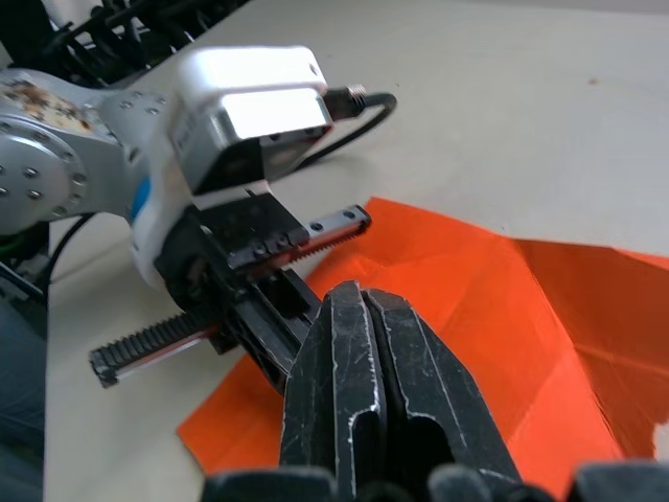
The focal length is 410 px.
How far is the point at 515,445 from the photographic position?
14.0cm

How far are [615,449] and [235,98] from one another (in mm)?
166

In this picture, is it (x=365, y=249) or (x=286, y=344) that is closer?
(x=286, y=344)

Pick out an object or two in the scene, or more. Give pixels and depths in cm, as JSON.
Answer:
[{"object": "paper", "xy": [501, 304], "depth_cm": 17.7}]

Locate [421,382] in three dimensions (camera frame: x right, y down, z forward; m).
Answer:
(0.013, 0.021, 0.063)

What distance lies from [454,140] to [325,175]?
9.1 centimetres

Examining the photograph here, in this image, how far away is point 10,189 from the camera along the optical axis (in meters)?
0.183

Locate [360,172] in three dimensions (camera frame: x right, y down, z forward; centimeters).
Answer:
(1.8, -5.2, 28.2)

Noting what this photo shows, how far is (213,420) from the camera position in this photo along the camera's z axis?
0.618 ft

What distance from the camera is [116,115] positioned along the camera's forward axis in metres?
0.206

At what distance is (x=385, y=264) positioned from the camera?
216 millimetres

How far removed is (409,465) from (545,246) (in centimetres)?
15.7

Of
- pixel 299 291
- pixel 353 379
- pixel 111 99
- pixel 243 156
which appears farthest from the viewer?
pixel 111 99

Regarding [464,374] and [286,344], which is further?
[286,344]

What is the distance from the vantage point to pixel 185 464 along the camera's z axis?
0.180 metres

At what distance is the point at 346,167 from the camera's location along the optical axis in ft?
0.958

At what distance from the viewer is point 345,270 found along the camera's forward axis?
0.219 metres

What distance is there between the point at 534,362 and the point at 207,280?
13.4 centimetres
